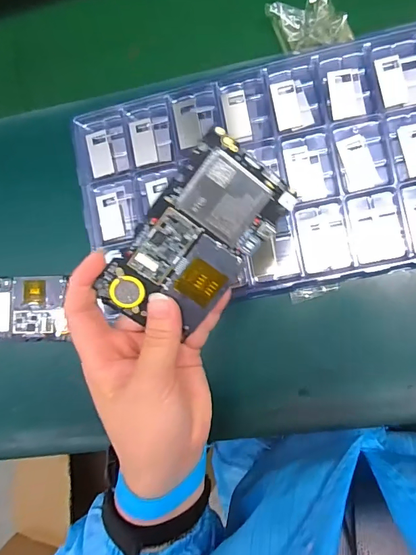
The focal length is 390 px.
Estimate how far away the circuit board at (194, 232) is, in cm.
23.8
